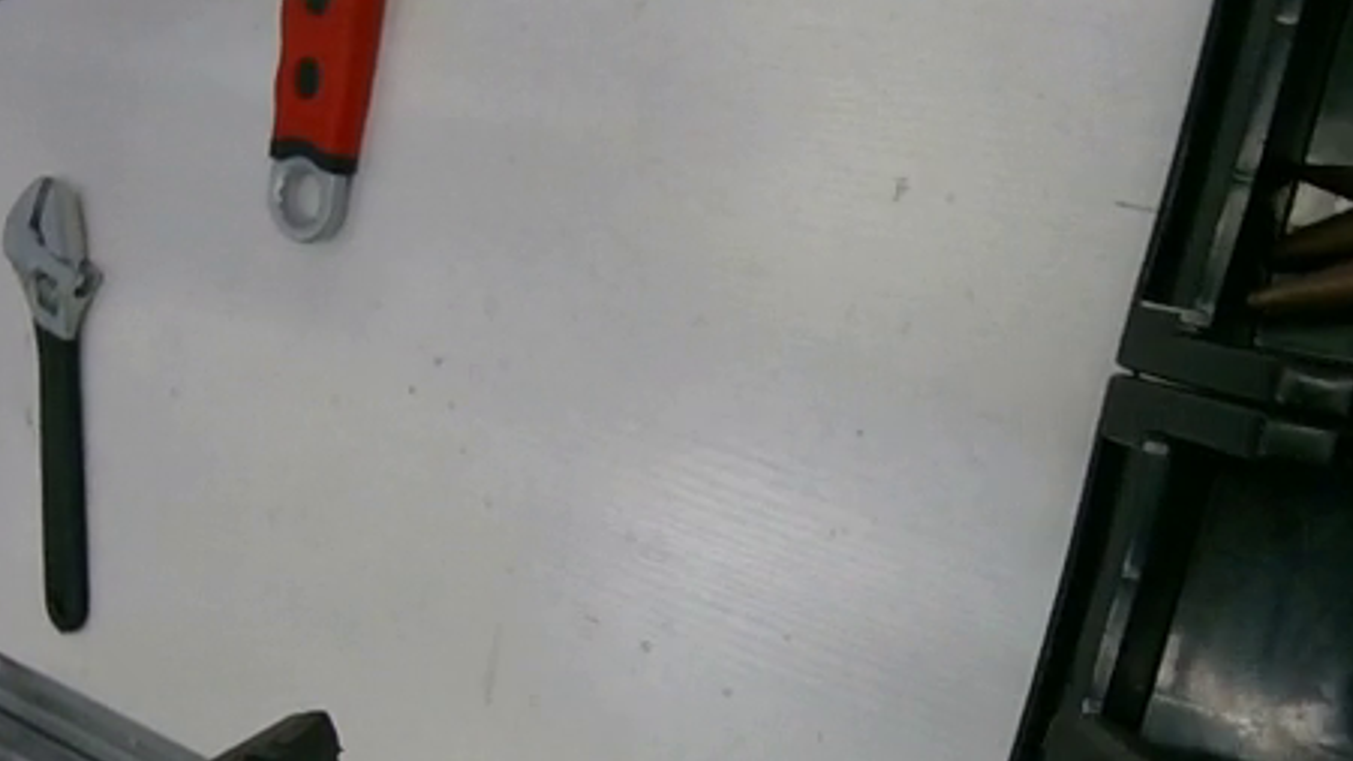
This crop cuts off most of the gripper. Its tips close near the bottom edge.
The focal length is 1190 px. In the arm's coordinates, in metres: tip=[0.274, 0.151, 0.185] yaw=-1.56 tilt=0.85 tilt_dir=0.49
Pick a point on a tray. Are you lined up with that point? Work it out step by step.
Tray: pixel (1348, 645)
Spot straight below the gripper: (1029, 565)
Error right in the image ≈ 0.078 m
Error up in the image ≈ -0.015 m
Image right, in the arm's axes = (cos(yaw), sin(yaw)) = (cos(-1.56), sin(-1.56)) = (0.011, -1.000)
Image up, in the arm's axes = (-sin(yaw), cos(yaw)) = (1.000, 0.011)
Move = error right * image right + error up * image up = 0.078 * (0.011, -1.000) + (-0.015) * (1.000, 0.011) = (-0.014, -0.078) m
New position = tip + move = (0.274, 0.151) + (-0.014, -0.078) = (0.260, 0.073) m
Length of the move = sqrt((-0.014)^2 + (-0.078)^2) = 0.079 m
Lined up (within 0.02 m)? 0.079 >= 0.02, so no
